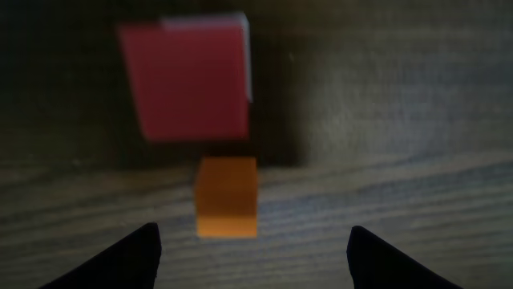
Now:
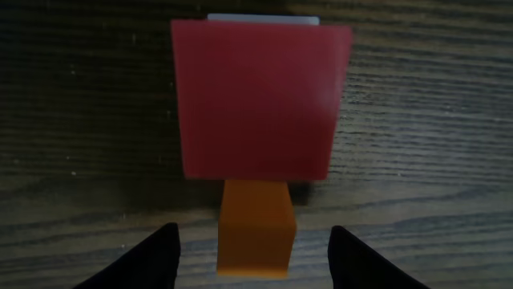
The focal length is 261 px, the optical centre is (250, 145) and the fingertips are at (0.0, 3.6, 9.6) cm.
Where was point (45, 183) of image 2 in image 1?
[54, 172]
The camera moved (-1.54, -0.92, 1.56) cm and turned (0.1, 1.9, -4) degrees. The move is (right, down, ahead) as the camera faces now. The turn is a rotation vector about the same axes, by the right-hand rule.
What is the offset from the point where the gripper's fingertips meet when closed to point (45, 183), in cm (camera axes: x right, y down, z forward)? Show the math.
Same point in image 1: (54, 172)
Lens distortion: small
Without the rotation = (54, 172) rotated by (-0.1, -1.9, 4) degrees = (39, 159)
Disparity in y = 159 - 183 = -24 px
Pixels from centre = 159 - 145 = 14 px
Depth = (focal length * move down - pixels from centre * move ahead) / disparity = (261 * (-0.92) - 14 * 1.56) / (-24) = (-240.12 - 21.84) / (-24) = -261.96 / (-24) = 10.9 cm
Right of the camera = (x - centre x) * depth / focal length = (45 - 250) * 10.9 / 261 = -8.6 cm
Down from the camera = (y - centre y) * depth / focal length = (183 - 145) * 10.9 / 261 = 1.6 cm
Offset = (right, down, depth) - fingertips = (-8.6, 1.6, 10.9) - (0.0, 3.6, 9.6) = (-8.6, -2.0, 1.3) cm
Would closing now pinch that exact spot? no
